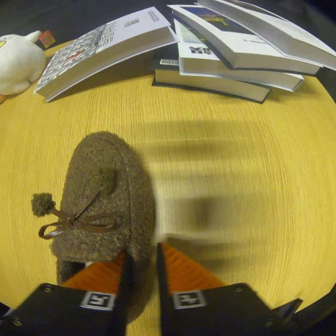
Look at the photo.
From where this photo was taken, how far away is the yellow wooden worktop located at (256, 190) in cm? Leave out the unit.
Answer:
19.5
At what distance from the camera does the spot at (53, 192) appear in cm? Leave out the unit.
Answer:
20.6
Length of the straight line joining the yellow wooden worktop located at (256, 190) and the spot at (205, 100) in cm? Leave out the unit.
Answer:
14.8
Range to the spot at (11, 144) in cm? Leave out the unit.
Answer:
23.3
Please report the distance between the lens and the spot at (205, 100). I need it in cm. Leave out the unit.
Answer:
22.9
